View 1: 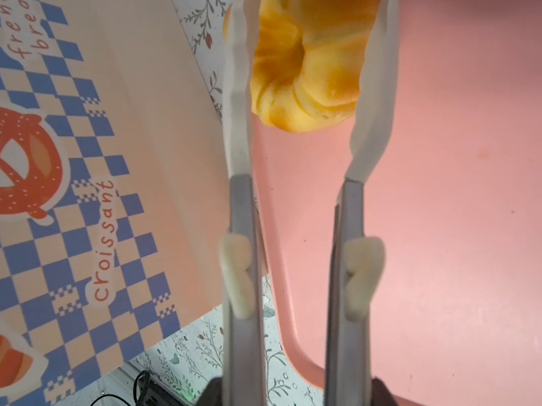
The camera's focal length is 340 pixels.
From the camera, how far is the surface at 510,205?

6.3 inches

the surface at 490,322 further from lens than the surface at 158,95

no

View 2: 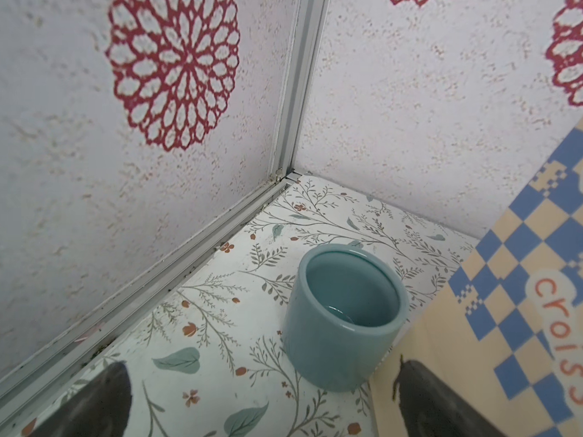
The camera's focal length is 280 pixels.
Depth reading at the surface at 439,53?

15.6 inches

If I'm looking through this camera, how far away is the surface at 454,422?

2.8 inches

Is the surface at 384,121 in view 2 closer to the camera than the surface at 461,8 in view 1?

no

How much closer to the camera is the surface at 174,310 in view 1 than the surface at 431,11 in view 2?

7.0 inches

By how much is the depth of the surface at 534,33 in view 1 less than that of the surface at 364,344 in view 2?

1.5 inches

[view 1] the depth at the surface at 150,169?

8.8 inches

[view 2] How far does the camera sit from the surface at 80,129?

7.8 inches

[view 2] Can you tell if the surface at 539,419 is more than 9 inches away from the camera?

no

